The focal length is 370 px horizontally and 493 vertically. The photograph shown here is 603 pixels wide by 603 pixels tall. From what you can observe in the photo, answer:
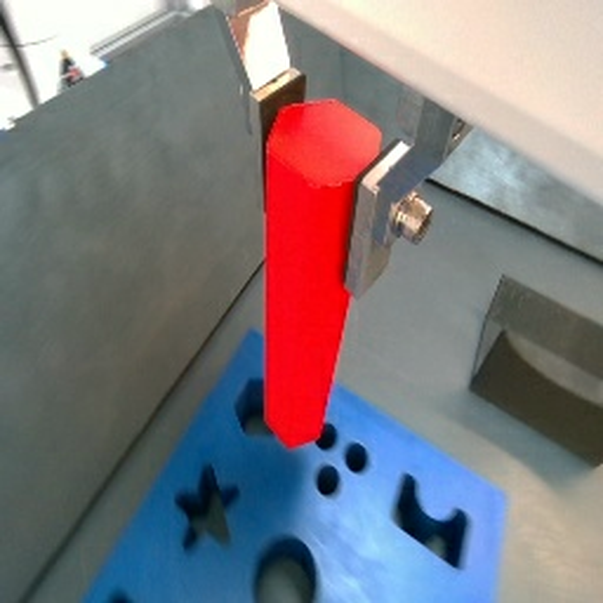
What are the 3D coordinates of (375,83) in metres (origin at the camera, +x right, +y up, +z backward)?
(0.120, 0.245, -0.544)

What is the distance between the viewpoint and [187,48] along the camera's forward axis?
381 mm

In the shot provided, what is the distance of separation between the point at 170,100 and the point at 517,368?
378mm

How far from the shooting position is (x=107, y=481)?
1.020 ft

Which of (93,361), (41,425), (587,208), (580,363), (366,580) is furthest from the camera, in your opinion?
(587,208)

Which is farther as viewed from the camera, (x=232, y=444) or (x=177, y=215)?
(x=177, y=215)

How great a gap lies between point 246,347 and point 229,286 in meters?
0.092

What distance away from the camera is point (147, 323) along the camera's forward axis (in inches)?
13.23

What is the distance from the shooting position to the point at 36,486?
0.269 meters

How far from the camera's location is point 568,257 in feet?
1.553

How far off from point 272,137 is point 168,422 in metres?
0.272

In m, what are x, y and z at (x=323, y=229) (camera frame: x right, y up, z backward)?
(0.010, 0.019, -0.123)

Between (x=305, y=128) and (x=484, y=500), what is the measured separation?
9.74 inches

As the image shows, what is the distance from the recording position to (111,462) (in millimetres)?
309

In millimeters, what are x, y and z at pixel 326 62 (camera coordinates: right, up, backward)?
(47, 265, -537)

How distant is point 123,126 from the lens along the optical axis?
329 millimetres

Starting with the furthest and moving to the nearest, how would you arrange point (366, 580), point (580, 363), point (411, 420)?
point (580, 363)
point (411, 420)
point (366, 580)

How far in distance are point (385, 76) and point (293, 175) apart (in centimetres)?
48.7

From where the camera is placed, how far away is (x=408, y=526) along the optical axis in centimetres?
29.2

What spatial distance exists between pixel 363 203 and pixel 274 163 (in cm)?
3.2

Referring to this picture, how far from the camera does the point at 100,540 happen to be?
289 millimetres

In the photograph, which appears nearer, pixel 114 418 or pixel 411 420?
pixel 114 418

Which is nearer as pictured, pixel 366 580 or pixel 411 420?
pixel 366 580
